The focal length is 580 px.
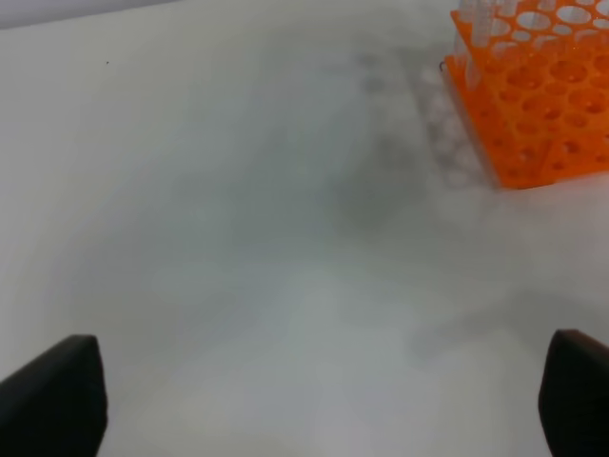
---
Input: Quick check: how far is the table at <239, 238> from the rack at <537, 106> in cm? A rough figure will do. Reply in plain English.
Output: The straight-line distance between the table at <239, 238> and the rack at <537, 106> is 25 cm.
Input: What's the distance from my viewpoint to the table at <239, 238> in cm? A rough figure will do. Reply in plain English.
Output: The table at <239, 238> appears at a camera distance of 45 cm.
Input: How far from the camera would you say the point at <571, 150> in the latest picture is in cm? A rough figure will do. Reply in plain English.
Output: The photo places the point at <571, 150> in the latest picture at a depth of 45 cm.
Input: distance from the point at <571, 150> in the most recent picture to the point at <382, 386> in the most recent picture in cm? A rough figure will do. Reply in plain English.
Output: A straight line from the point at <571, 150> in the most recent picture to the point at <382, 386> in the most recent picture would be 23 cm long.
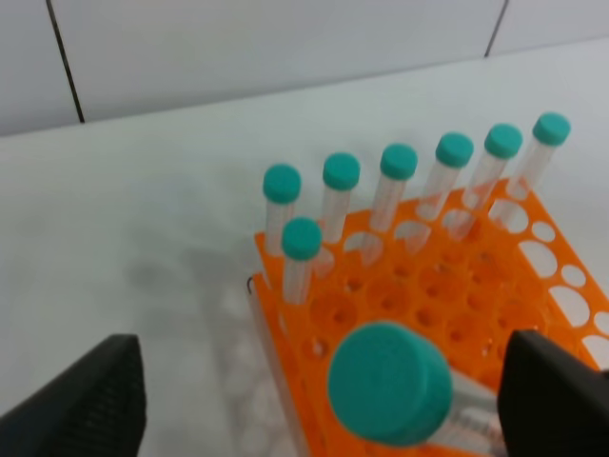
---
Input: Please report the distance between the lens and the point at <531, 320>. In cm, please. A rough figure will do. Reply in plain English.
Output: From the look of it, the point at <531, 320> is 37 cm from the camera.
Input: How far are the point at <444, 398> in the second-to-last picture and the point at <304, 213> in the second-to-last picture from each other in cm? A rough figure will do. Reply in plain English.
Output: A string stretched from the point at <444, 398> in the second-to-last picture to the point at <304, 213> in the second-to-last picture would measure 18 cm.
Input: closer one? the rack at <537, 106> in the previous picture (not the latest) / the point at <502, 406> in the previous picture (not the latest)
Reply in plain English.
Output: Comparing how far the rack at <537, 106> in the previous picture (not the latest) and the point at <502, 406> in the previous picture (not the latest) are from the camera, the nearer is the point at <502, 406> in the previous picture (not the latest).
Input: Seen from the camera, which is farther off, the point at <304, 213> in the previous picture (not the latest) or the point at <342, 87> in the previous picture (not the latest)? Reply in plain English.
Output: Of the pair the point at <304, 213> in the previous picture (not the latest) and the point at <342, 87> in the previous picture (not the latest), the one farther out is the point at <342, 87> in the previous picture (not the latest).
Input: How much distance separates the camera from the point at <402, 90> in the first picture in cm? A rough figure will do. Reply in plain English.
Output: The distance from the camera to the point at <402, 90> in the first picture is 55 cm.
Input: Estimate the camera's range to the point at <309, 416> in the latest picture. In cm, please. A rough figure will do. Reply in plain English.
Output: Looking through the camera, the point at <309, 416> in the latest picture is about 33 cm away.
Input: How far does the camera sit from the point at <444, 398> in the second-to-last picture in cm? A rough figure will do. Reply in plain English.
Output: Seen from the camera, the point at <444, 398> in the second-to-last picture lies at a depth of 36 cm.
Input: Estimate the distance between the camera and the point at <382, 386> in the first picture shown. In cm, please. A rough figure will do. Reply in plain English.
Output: The point at <382, 386> in the first picture shown has a depth from the camera of 37 cm.
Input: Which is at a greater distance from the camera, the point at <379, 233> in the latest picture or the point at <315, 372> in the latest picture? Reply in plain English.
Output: Of the point at <379, 233> in the latest picture and the point at <315, 372> in the latest picture, the more remote from the camera is the point at <379, 233> in the latest picture.
